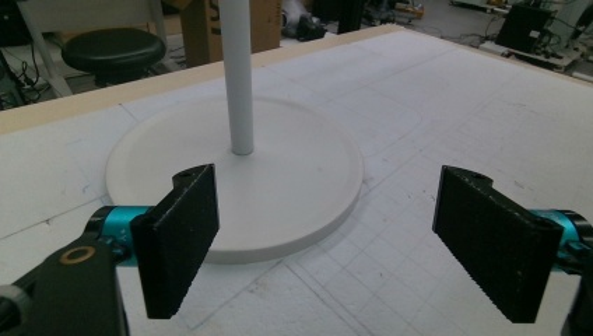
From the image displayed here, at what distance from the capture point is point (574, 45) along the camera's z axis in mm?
2408

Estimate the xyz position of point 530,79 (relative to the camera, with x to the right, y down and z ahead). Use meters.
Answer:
(0.402, -0.150, 0.513)

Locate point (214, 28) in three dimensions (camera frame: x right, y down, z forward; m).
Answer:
(-0.406, -0.698, 1.519)

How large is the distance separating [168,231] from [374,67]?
19.01 inches

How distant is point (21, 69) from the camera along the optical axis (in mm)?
1645

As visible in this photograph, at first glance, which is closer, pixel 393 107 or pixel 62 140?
pixel 62 140

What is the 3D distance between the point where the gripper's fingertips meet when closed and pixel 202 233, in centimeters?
4.6

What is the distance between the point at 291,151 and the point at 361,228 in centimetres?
9.1

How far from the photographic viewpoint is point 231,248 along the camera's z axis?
18.2cm

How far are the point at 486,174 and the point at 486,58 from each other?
0.418m

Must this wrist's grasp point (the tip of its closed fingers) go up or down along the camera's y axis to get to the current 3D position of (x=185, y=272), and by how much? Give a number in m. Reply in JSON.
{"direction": "down", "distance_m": 0.021}

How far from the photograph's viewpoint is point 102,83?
3.187 feet

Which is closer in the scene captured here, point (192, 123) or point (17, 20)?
point (192, 123)

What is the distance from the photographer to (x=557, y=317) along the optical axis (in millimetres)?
179

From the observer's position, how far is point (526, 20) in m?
1.884

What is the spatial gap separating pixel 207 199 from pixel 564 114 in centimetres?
51.4

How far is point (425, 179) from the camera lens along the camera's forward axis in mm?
273

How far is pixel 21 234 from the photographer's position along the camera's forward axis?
18.9 cm

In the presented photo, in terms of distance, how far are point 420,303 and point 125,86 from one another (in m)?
0.391

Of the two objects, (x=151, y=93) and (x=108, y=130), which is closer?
(x=108, y=130)

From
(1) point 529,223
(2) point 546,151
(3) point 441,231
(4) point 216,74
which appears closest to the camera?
(1) point 529,223

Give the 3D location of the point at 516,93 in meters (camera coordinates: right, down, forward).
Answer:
(0.336, -0.112, 0.455)

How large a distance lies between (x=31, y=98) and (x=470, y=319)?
1944 mm

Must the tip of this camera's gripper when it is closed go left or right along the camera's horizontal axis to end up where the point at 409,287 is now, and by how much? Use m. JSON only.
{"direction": "right", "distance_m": 0.059}

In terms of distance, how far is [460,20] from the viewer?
11.024ft

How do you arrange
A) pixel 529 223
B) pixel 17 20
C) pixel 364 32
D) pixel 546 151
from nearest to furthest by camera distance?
pixel 529 223 → pixel 546 151 → pixel 364 32 → pixel 17 20

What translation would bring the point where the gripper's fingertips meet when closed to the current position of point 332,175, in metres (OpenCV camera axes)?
(0.019, 0.000, 0.134)
